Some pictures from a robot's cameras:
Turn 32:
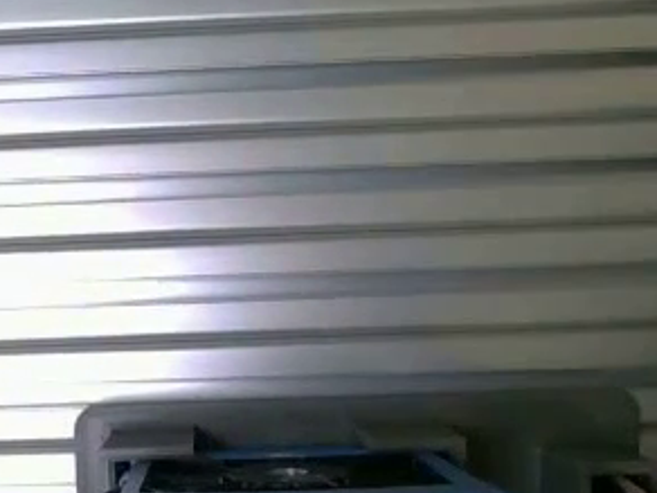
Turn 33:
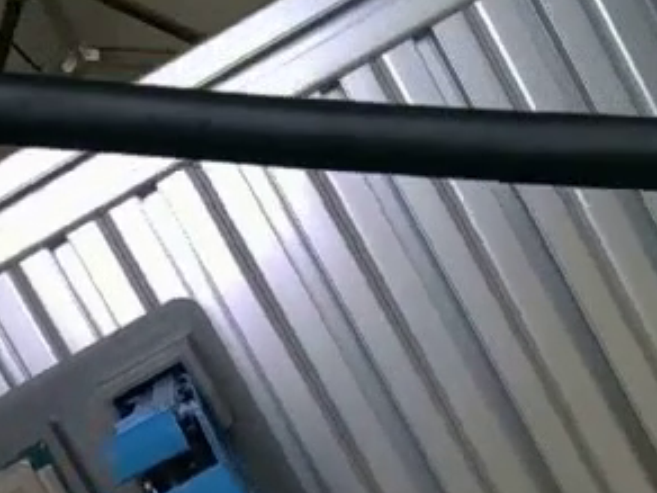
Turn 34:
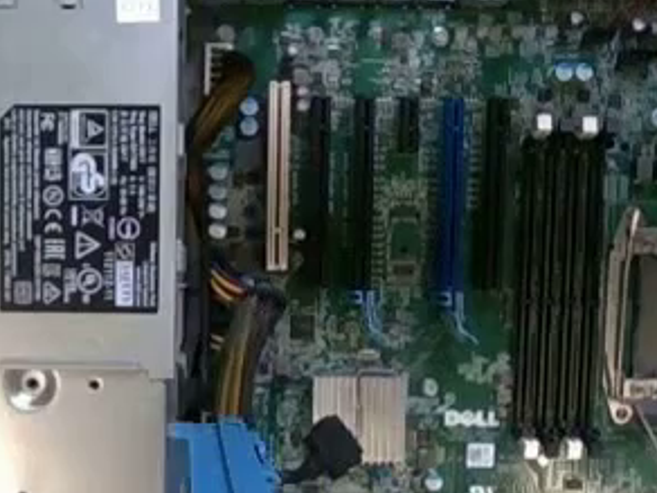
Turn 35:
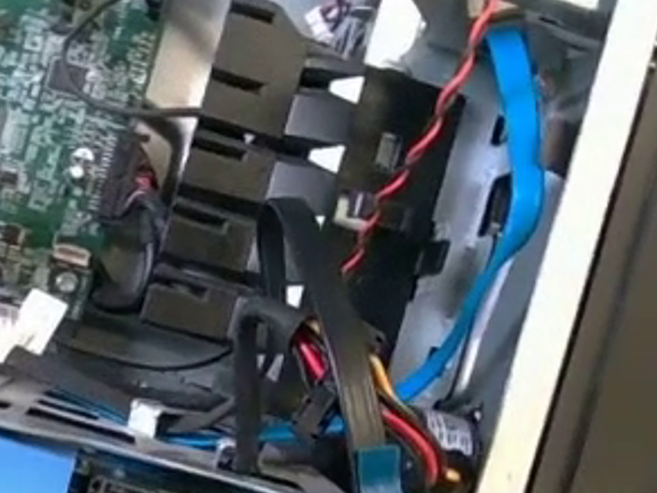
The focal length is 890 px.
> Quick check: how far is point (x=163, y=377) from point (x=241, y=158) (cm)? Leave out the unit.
10.2
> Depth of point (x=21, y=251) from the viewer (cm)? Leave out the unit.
31.9
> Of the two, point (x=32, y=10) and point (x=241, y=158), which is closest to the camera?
point (x=241, y=158)
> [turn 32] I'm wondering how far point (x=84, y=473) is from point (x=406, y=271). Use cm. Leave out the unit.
14.9
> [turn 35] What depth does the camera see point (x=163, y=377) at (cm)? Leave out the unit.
32.7
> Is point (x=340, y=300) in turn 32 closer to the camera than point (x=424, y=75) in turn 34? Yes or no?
Yes
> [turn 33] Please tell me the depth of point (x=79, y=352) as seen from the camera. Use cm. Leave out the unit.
33.1
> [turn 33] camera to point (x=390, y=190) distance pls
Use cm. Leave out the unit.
35.8
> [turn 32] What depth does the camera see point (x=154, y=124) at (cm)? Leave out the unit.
34.7
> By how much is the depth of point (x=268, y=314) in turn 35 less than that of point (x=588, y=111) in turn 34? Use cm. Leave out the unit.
27.5
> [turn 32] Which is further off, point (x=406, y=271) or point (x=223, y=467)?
point (x=406, y=271)
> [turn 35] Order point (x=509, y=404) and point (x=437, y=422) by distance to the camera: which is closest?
point (x=509, y=404)
